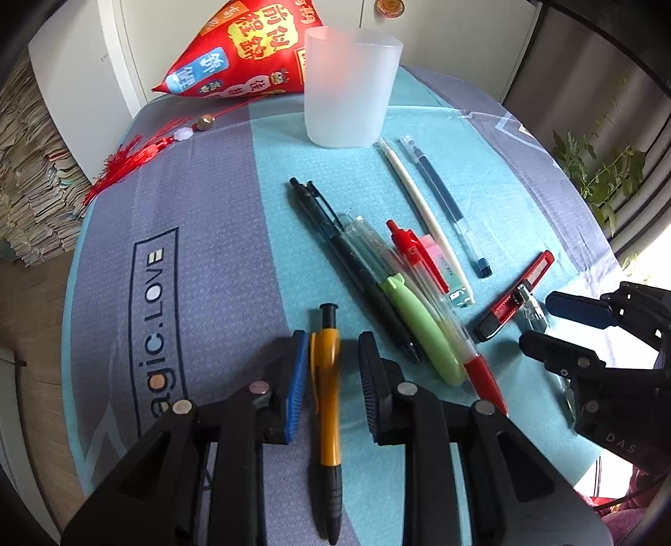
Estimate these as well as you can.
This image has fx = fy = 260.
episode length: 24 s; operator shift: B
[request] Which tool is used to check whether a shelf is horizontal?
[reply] A spirit level
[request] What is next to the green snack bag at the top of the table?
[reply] The bag is red; a frosted white cup is next to it.
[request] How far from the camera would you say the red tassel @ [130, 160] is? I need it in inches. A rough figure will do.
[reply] 7 inches
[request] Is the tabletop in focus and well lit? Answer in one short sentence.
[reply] Yes, the tabletop is fairly sharp and brightly lit.
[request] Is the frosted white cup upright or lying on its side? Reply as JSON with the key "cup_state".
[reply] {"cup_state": "upright"}
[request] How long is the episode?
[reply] 24 s
